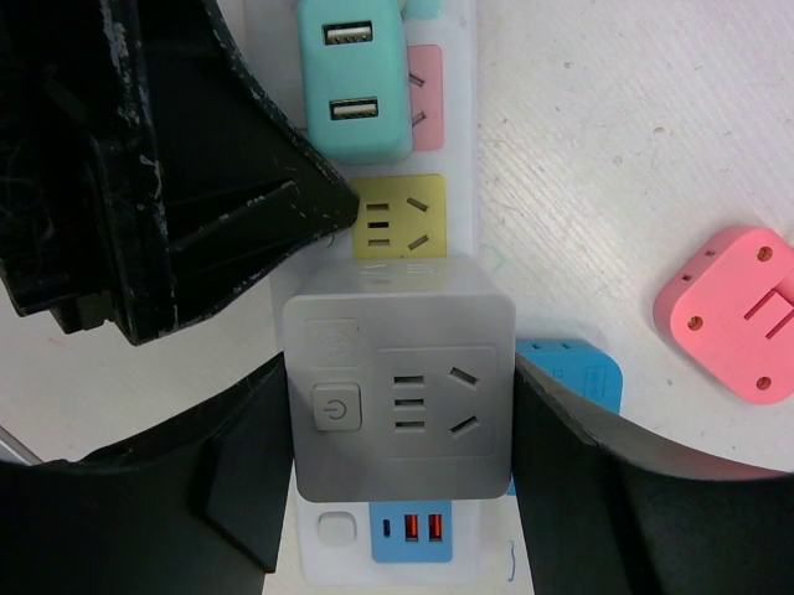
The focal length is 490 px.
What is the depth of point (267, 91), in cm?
19.3
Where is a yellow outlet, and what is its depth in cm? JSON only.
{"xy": [401, 223], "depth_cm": 17.8}
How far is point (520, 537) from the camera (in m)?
0.236
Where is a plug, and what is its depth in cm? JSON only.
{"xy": [354, 48], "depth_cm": 12.0}
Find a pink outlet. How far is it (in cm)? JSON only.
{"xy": [426, 67], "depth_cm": 16.4}
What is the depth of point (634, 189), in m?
0.196
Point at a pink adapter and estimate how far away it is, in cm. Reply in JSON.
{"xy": [726, 309], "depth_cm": 19.0}
